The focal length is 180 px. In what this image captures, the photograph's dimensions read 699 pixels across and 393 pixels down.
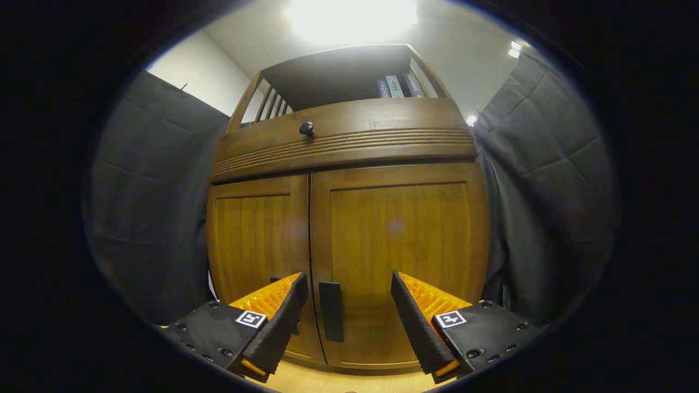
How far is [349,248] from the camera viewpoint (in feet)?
0.802

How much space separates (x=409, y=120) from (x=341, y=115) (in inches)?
4.83

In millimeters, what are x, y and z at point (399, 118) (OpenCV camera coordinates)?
(84, -161, 267)

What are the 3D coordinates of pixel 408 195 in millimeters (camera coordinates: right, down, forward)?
(81, -8, 238)

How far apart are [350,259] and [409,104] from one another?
0.322m

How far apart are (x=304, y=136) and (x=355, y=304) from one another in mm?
332

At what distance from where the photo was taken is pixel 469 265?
0.201m

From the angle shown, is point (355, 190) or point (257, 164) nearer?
point (355, 190)

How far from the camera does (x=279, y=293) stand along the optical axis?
0.105 m

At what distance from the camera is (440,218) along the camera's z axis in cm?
22.4

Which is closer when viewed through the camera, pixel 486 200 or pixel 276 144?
pixel 486 200

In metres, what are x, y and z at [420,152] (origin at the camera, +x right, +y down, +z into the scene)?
(0.106, -0.084, 0.245)

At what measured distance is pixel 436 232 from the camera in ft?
0.729

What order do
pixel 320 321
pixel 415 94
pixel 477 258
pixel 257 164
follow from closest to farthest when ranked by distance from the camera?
1. pixel 477 258
2. pixel 320 321
3. pixel 257 164
4. pixel 415 94

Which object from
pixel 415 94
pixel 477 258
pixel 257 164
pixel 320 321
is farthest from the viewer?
pixel 415 94

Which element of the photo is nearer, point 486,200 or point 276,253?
point 486,200

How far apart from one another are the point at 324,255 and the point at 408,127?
267mm

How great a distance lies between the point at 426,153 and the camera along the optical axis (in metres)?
0.243

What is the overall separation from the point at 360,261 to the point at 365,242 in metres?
0.034

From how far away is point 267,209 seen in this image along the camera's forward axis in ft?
0.918

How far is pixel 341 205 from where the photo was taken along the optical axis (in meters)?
0.256

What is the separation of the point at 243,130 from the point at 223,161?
9.8cm

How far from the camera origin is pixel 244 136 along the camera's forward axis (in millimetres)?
330
